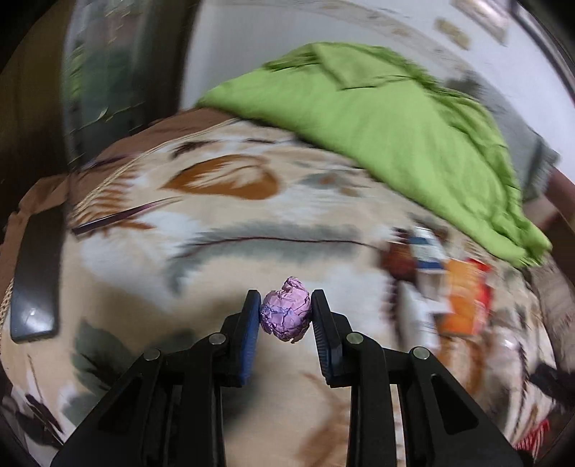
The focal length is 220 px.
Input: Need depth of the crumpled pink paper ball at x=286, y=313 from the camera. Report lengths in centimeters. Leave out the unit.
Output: 10.4
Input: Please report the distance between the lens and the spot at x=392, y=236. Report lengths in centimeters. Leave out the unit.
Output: 30.7
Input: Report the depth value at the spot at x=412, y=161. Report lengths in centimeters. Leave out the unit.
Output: 45.5
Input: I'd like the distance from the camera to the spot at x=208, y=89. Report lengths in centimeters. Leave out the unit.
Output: 79.5
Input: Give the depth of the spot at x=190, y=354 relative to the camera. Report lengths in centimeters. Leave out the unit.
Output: 6.4
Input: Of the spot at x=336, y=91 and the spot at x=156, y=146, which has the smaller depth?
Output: spot at x=156, y=146
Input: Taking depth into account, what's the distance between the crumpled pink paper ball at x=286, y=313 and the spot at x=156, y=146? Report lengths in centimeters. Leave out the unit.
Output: 35.5
